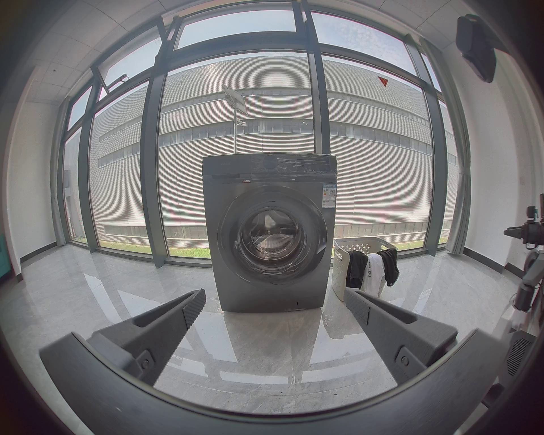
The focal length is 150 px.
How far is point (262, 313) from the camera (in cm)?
75.9
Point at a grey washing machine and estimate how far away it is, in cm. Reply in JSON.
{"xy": [271, 206], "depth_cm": 63.3}
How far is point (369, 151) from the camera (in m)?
1.067
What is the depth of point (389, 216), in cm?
118.7
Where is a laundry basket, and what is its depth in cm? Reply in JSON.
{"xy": [369, 245], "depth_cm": 95.6}
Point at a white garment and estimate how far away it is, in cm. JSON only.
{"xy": [374, 274], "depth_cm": 67.4}
